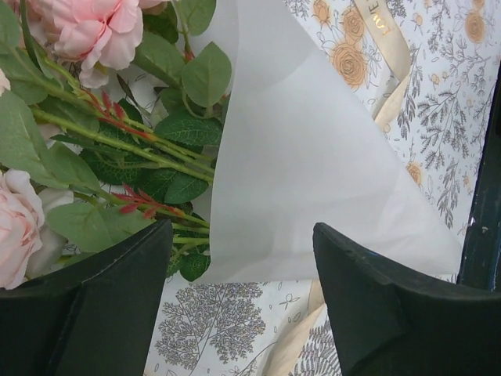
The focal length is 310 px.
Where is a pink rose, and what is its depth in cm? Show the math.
Pixel: (98, 33)
Edge pixels: (55, 43), (138, 43)
Apparent size = 138 - 55 = 83 px
True size: about 4.0 cm
Distance from the camera = focal length * true size / apparent size = 310 * 4.0 / 83 = 14.9 cm
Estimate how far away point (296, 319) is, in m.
0.275
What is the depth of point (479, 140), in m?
0.386
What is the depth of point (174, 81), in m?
0.190
